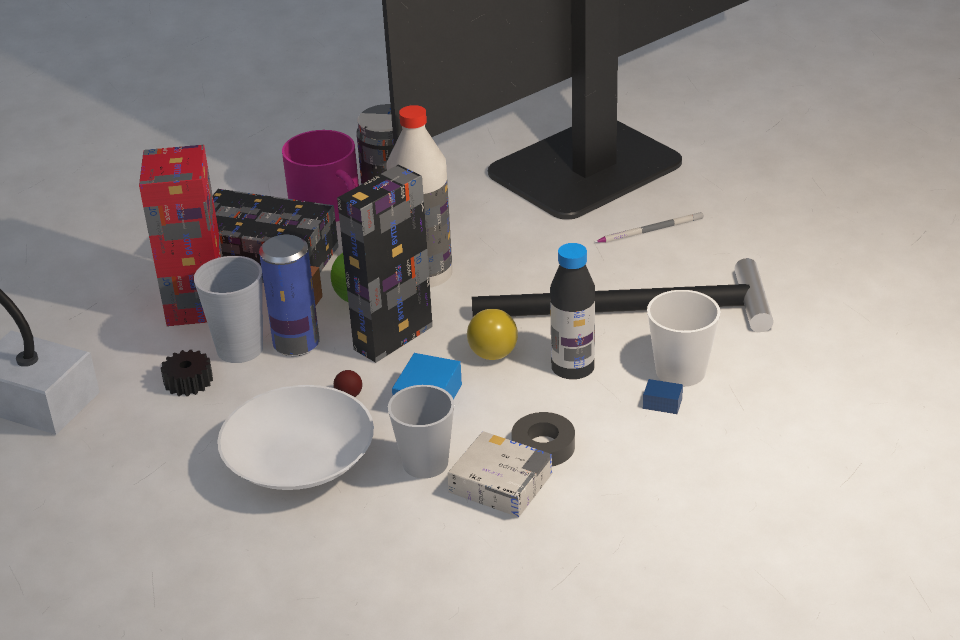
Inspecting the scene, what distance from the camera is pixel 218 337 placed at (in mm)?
1721

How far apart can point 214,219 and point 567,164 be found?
1.639 feet

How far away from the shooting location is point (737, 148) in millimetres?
2079

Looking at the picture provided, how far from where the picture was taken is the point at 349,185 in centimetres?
191.5

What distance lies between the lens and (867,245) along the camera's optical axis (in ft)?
6.173

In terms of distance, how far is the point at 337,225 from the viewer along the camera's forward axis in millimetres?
1964

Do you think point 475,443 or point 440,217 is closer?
point 475,443

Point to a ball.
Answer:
(348, 382)

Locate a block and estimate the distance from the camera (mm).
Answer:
[662, 396], 1634 mm

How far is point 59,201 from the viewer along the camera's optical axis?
80.19 inches

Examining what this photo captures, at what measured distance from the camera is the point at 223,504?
155.4 cm

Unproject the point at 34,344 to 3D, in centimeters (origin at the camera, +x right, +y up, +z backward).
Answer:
(-48.3, -2.7, -168.5)

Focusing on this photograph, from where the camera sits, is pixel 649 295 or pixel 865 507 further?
pixel 649 295

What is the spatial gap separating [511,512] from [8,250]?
801 mm

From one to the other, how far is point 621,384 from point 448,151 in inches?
21.65

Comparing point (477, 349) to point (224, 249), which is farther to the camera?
point (224, 249)

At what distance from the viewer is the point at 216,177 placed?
6.794ft

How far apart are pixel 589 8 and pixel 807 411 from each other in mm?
572

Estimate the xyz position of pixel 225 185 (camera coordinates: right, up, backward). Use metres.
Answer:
(-0.336, 0.178, -2.053)
